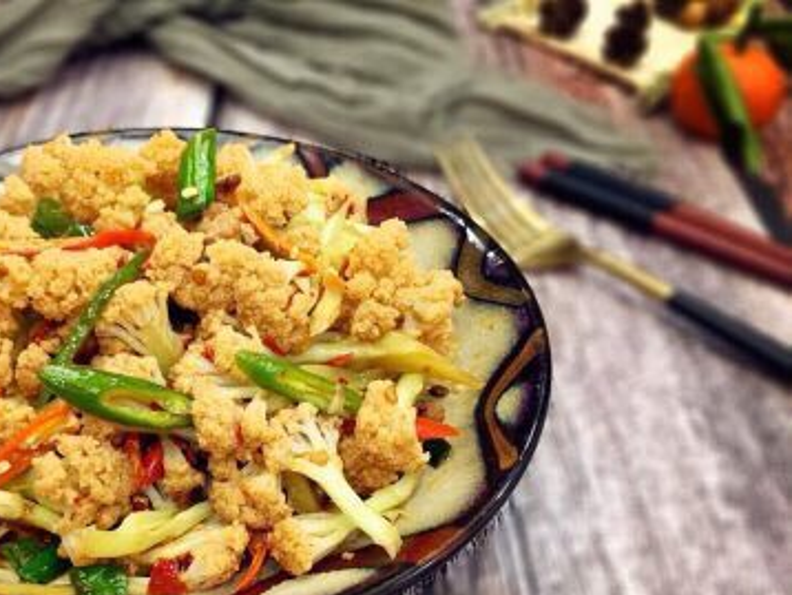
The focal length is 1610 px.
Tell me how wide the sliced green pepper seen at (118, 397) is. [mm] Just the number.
14

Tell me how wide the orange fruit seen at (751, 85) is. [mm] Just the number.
58

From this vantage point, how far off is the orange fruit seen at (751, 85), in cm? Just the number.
77.9

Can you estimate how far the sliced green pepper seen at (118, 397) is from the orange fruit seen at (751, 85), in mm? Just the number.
434

